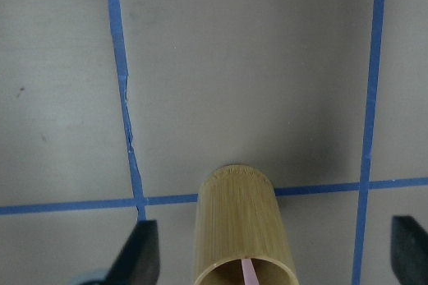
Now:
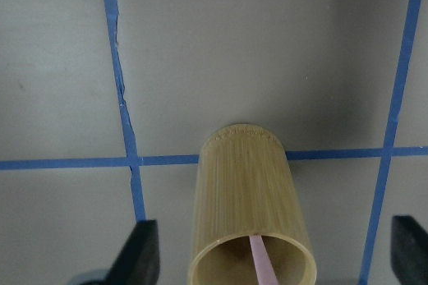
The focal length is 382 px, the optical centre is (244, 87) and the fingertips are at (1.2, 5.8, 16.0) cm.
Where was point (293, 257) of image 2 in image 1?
[279, 280]
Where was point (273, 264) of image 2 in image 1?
[260, 282]
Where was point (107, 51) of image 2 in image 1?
[118, 106]
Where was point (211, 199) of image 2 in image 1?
[209, 230]
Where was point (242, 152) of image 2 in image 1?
[235, 188]
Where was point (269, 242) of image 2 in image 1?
[260, 268]
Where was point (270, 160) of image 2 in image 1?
[259, 195]
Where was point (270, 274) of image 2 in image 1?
out of view
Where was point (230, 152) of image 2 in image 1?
[224, 189]
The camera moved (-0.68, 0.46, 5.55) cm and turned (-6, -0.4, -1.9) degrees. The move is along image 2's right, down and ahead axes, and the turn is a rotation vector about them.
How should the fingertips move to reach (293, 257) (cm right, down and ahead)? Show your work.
Match in image 1: (279, 280)
Lens distortion: small
With the camera's turn undone = (279, 280) rotated by (6, 0.4, 1.9) degrees = (275, 233)
Disparity in y = 233 - 257 = -24 px
Pixels from centre = 233 - 87 = 146 px
Depth = (focal length * move down - pixels from centre * move ahead) / disparity = (382 * 0.46 - 146 * 5.55) / (-24) = (175.72 - 810.3) / (-24) = -634.58 / (-24) = 26.4 cm
Right of the camera = (x - centre x) * depth / focal length = (293 - 244) * 26.4 / 382 = 3.4 cm
Down from the camera = (y - centre y) * depth / focal length = (257 - 87) * 26.4 / 382 = 11.7 cm
Offset = (right, down, depth) - fingertips = (3.4, 11.7, 26.4) - (1.2, 5.8, 16.0) = (2.2, 5.9, 10.4) cm
Is that point where the fingertips would close? no
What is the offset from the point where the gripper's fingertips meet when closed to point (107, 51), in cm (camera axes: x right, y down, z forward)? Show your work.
Match in image 1: (118, 106)
Lens distortion: small
With the camera's turn undone = (118, 106) rotated by (6, 0.4, 1.9) degrees = (121, 62)
Disparity in x = 121 - 107 = 14 px
Pixels from centre = 121 - 244 = -123 px
Depth = (focal length * move right - pixels from centre * move ahead) / disparity = (382 * (-0.68) - (-123) * 5.55) / 14 = (-259.76 - (-682.65)) / 14 = 422.89 / 14 = 30.2 cm
Right of the camera = (x - centre x) * depth / focal length = (107 - 244) * 30.2 / 382 = -10.8 cm
Down from the camera = (y - centre y) * depth / focal length = (51 - 87) * 30.2 / 382 = -2.8 cm
Offset = (right, down, depth) - fingertips = (-10.8, -2.8, 30.2) - (1.2, 5.8, 16.0) = (-12.0, -8.6, 14.2) cm
Is that point where the fingertips would close? no
